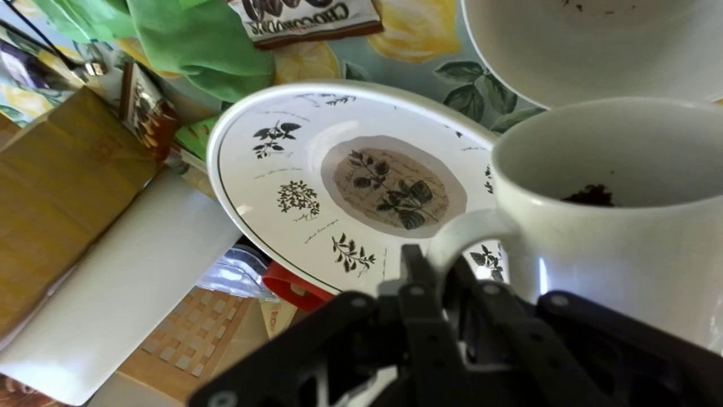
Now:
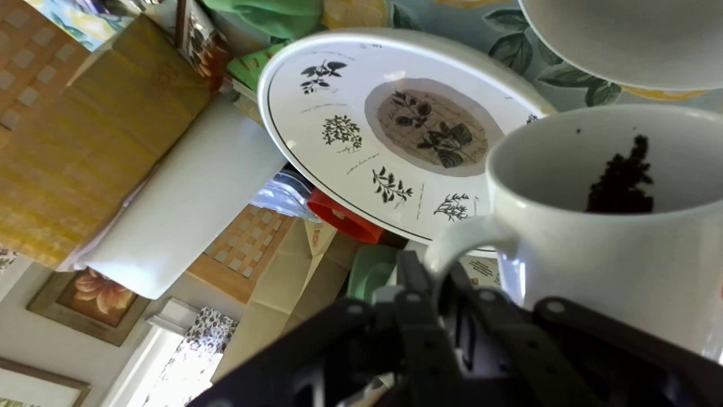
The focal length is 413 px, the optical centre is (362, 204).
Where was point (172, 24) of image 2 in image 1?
[117, 96]
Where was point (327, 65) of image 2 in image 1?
[281, 127]
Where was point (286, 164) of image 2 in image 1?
[239, 238]
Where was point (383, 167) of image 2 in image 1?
[343, 234]
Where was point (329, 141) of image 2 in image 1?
[284, 209]
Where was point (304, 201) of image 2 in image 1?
[259, 278]
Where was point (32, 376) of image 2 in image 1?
out of view
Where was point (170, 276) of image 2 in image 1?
[99, 376]
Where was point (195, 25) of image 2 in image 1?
[141, 94]
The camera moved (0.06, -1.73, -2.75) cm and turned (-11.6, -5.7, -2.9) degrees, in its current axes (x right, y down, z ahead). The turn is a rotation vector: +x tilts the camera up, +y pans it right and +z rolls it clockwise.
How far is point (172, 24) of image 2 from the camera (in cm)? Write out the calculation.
Match in image 1: (117, 96)
Lens distortion: small
With the camera's turn undone = (117, 96) rotated by (11.6, 5.7, 2.9) degrees = (161, -3)
Shift in y = -3 - 24 = -27 px
Pixels from centre = -3 - 204 = -207 px
Depth = (focal length * move down - pixels from centre * move ahead) / shift = (413 * (-1.73) - (-207) * (-2.75)) / (-27) = (-714.49 - 569.25) / (-27) = -1283.74 / (-27) = 47.5 cm
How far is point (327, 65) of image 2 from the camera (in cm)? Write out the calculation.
Match in image 1: (281, 127)
Lens distortion: small
With the camera's turn undone = (281, 127) rotated by (11.6, 5.7, 2.9) degrees = (326, 34)
Shift in y = 34 - 65 = -31 px
Pixels from centre = 34 - 204 = -170 px
Depth = (focal length * move down - pixels from centre * move ahead) / shift = (413 * (-1.73) - (-170) * (-2.75)) / (-31) = (-714.49 - 467.5) / (-31) = -1181.99 / (-31) = 38.1 cm
